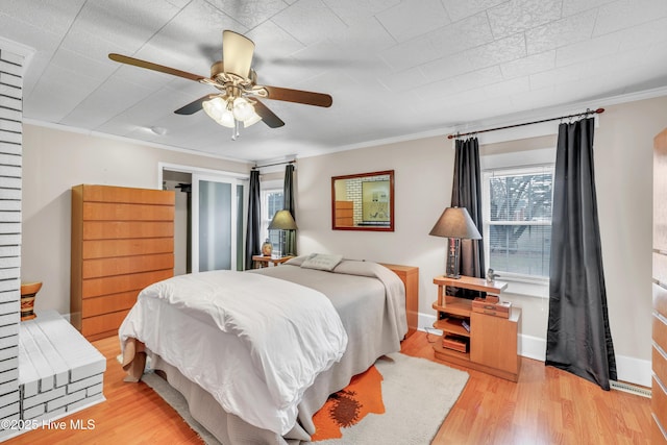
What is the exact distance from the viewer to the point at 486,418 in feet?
6.63

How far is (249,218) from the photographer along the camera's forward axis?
535 cm

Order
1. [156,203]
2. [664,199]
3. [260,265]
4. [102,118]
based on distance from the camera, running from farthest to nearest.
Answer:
[260,265]
[156,203]
[102,118]
[664,199]

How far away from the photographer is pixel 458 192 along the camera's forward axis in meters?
3.22

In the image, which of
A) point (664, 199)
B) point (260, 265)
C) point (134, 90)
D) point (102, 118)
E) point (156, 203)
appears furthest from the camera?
point (260, 265)

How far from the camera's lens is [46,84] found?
2.38 m

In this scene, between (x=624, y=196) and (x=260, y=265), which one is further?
(x=260, y=265)

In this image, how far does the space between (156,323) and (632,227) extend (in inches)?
155

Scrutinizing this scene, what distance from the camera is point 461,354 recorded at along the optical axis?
2.75 meters

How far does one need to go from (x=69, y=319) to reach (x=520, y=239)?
516cm

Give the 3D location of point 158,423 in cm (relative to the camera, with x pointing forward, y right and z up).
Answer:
(194, -115, -133)

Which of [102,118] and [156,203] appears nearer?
[102,118]

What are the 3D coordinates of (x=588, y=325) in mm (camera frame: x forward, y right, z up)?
(2529, 2187, -885)

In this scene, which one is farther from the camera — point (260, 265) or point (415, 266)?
point (260, 265)

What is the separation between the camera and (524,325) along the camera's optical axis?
2.97 meters

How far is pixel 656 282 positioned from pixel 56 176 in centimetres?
536

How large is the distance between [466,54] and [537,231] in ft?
6.47

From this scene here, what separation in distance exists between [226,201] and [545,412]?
4.97 meters

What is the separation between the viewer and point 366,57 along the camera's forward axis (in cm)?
194

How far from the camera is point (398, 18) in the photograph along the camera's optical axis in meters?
1.56

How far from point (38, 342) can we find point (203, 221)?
2675mm

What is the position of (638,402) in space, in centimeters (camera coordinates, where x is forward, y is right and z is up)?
(220, 227, -135)

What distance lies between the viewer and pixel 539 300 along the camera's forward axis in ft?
9.54
